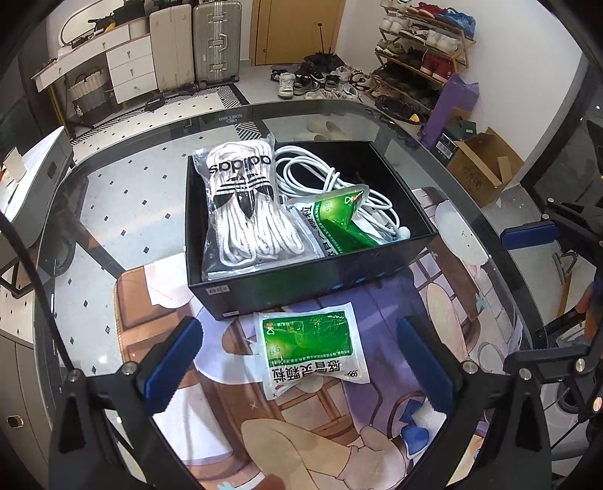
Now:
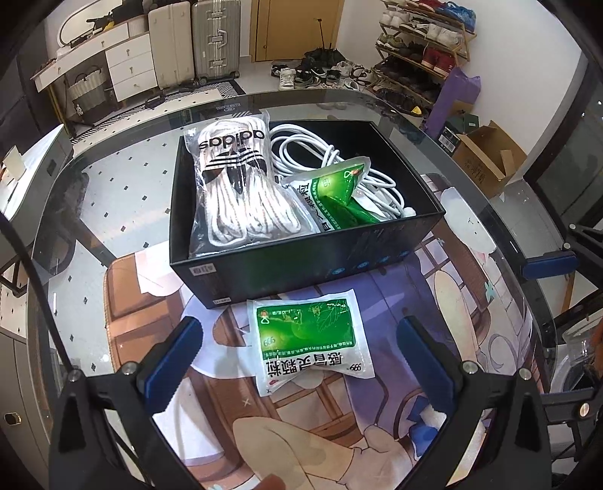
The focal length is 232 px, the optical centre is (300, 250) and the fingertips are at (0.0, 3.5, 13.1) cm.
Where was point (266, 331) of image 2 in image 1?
[271, 341]
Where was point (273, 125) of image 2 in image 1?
[278, 146]
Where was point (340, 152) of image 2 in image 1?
[341, 174]
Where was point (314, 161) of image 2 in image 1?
[316, 182]
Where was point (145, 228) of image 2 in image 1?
[146, 233]
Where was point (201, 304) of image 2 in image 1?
[211, 316]
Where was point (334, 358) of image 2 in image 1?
[333, 365]
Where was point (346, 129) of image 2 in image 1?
[346, 148]
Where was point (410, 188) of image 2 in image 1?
[406, 209]
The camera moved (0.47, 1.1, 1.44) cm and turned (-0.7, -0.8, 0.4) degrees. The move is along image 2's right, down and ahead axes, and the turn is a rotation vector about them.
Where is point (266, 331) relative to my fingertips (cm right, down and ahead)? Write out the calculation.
Match in image 1: (271, 341)
Lens distortion: small
Corrected for the turn = (271, 341) rotated by (0.7, 0.8, -0.4) degrees = (275, 338)
Parallax in x = 275 - 266 = 9 px, too small to triangulate
Depth ~ 15.2 cm
Right of the camera ~ -2.3 cm
Down from the camera ~ 5.6 cm
Offset = (right, down, depth) - fingertips = (-2.3, 5.6, 15.2) - (0.0, 3.5, 13.1) = (-2.3, 2.1, 2.1) cm
Is that point where the fingertips would close? no
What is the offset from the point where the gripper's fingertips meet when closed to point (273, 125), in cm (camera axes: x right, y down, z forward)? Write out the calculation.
Match in image 1: (278, 146)
Lens distortion: too large to triangulate
Depth ~ 17.0 cm
Right of the camera ~ -2.2 cm
Down from the camera ~ -10.3 cm
Offset = (right, down, depth) - fingertips = (-2.2, -10.3, 17.0) - (0.0, 3.5, 13.1) = (-2.2, -13.8, 3.9) cm
Is that point where the fingertips would close? no
